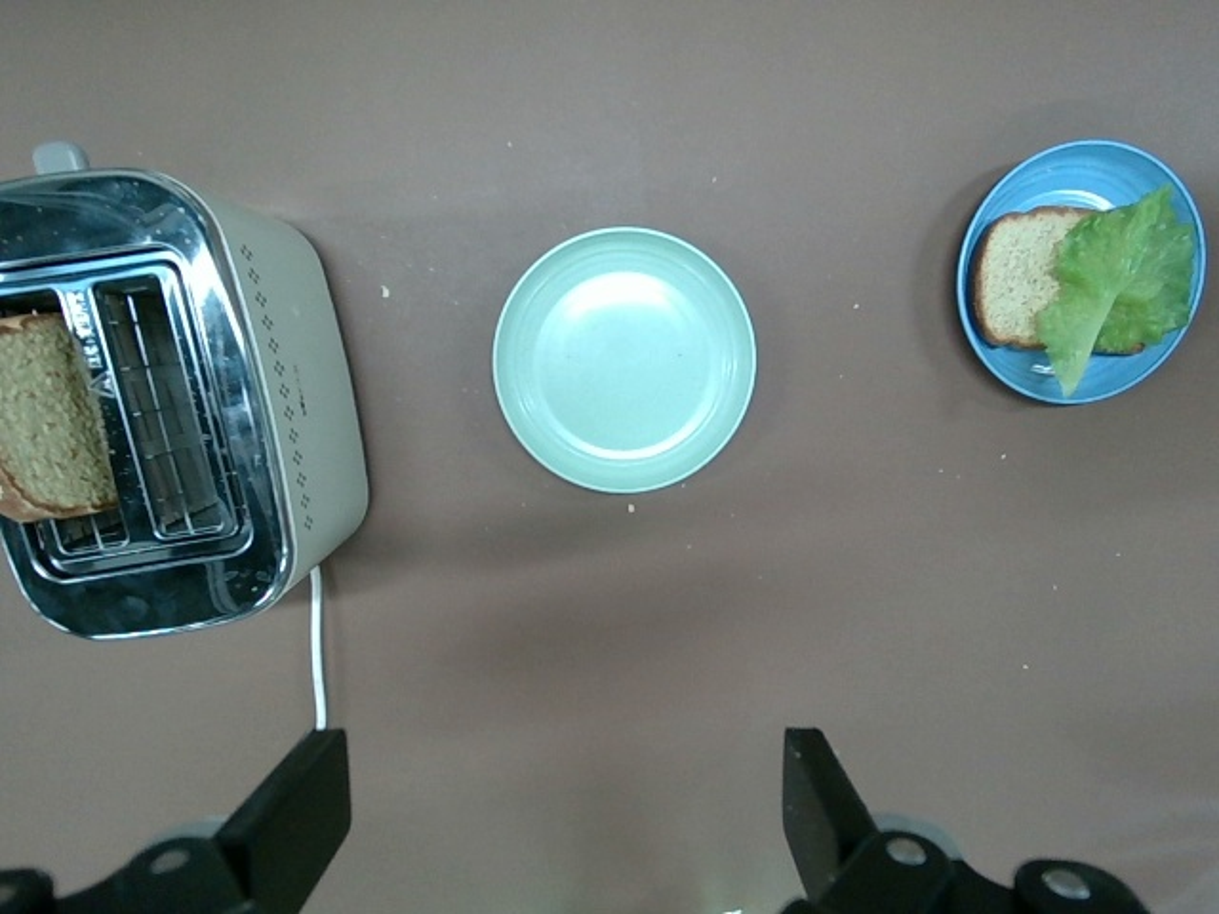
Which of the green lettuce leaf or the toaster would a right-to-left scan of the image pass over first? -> the green lettuce leaf
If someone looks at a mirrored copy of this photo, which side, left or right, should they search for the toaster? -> right
